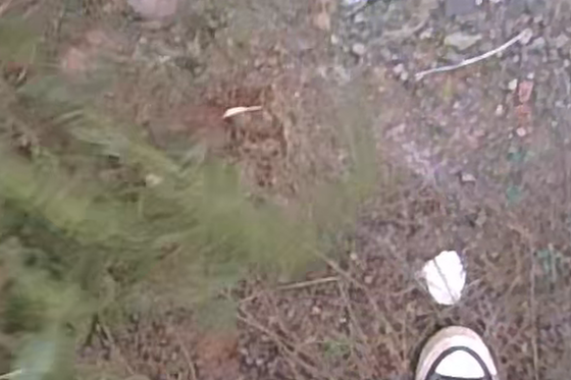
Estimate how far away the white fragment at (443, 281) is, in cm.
84.8
